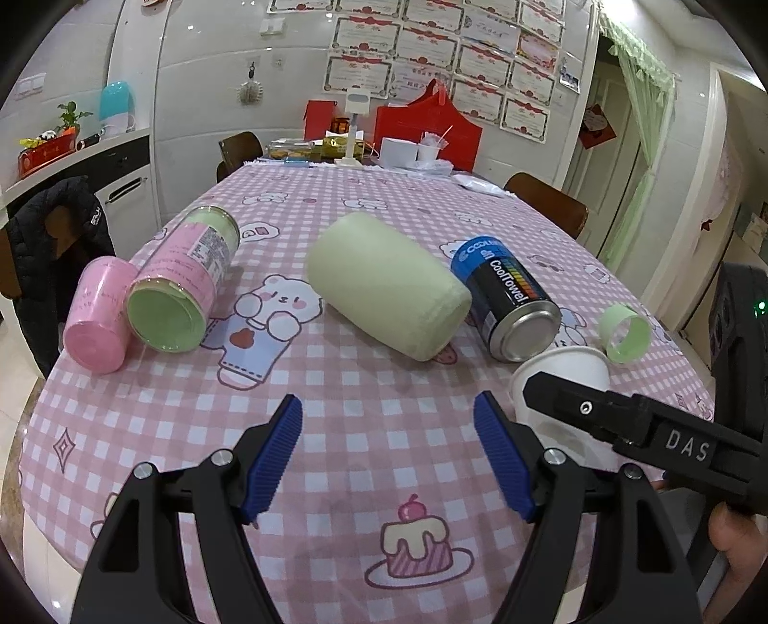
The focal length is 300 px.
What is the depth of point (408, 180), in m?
0.686
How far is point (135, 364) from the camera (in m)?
0.159
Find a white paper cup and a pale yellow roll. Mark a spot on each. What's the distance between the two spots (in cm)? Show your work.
White paper cup: at (582, 365), depth ≈ 13.8 cm
Pale yellow roll: at (385, 282), depth ≈ 18.3 cm
Difference across the image ≈ 12.0 cm
Depth difference = 18.3 − 13.8 = 4.5 cm
Straight-line distance = √(difference across the image² + depth difference²) = √(12.0² + 4.5²) = 12.8 cm
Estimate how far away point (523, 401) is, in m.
0.142
